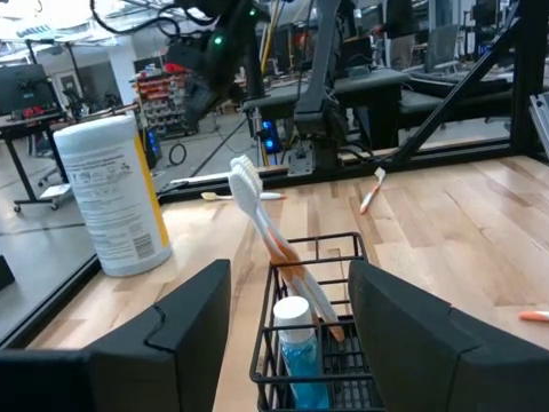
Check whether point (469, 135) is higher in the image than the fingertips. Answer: yes
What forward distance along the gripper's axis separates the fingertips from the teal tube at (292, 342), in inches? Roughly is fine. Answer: 4
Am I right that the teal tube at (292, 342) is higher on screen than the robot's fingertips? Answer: no
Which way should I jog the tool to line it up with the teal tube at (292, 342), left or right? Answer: right
